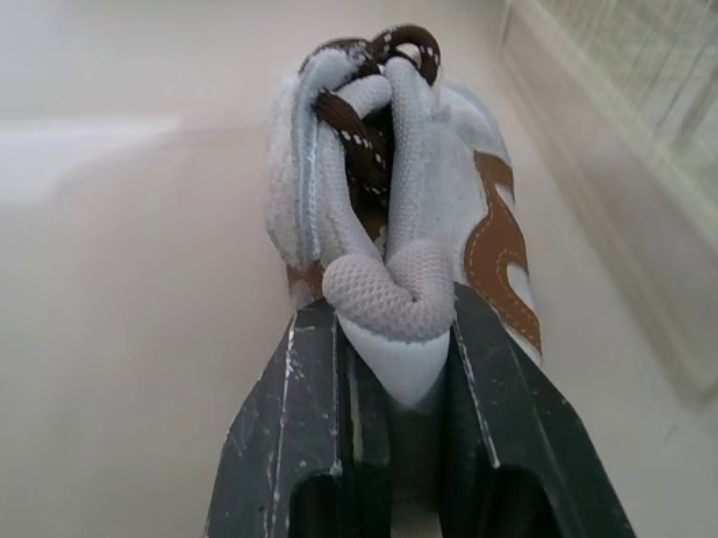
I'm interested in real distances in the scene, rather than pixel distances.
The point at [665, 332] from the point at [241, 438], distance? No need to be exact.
16 cm
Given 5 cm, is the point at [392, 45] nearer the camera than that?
nope
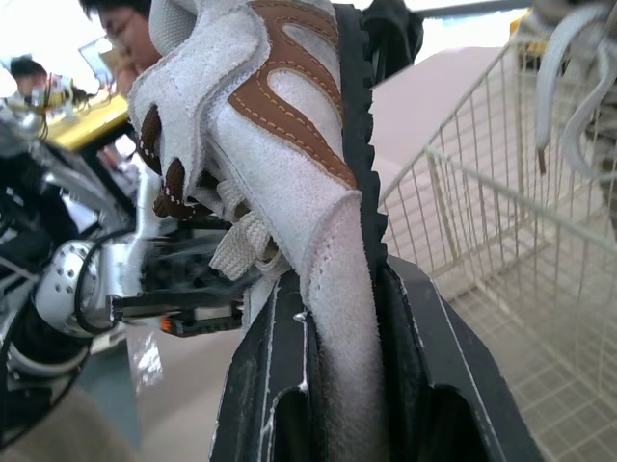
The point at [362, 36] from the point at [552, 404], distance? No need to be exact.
26 cm
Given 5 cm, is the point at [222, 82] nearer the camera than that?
nope
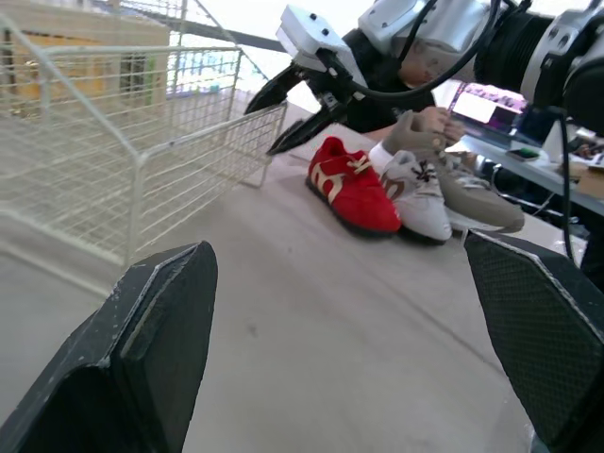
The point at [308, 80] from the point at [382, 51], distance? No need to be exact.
7 cm
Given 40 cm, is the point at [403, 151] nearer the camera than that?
nope
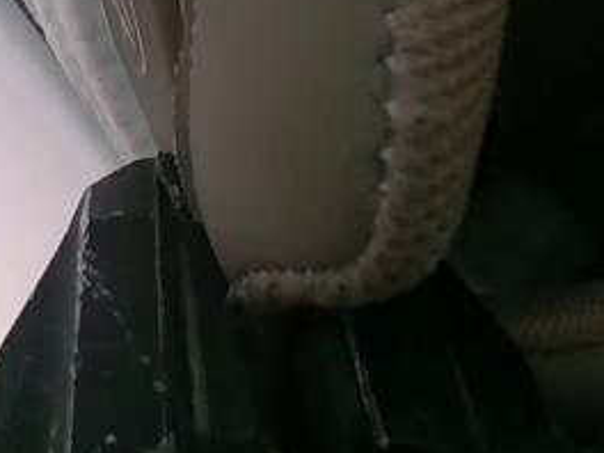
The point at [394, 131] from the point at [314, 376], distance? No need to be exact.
2 cm
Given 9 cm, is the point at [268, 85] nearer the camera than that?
yep
